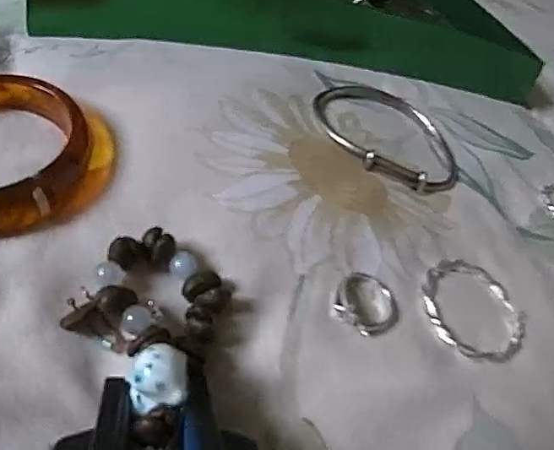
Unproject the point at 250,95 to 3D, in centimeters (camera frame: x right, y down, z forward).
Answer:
(-1.0, -5.3, 21.1)

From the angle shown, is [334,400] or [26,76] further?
[26,76]

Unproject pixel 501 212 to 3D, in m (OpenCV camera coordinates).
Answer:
(0.098, -0.006, 0.210)

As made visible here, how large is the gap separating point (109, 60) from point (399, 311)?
15.3 cm

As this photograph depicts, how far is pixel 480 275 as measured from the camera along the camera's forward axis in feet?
0.577

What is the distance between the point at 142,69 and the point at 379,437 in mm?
167

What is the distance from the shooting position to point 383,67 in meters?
0.267

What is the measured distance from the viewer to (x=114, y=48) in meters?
0.213

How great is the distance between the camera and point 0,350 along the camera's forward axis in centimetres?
10.9

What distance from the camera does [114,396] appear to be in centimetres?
10.2

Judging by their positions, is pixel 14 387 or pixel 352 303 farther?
pixel 352 303

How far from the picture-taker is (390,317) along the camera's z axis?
0.150 m

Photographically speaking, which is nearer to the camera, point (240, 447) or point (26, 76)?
point (240, 447)

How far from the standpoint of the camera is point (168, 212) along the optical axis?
0.503 ft

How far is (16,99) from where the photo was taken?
0.171 metres

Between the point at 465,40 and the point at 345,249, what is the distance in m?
0.173

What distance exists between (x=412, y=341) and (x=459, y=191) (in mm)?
88
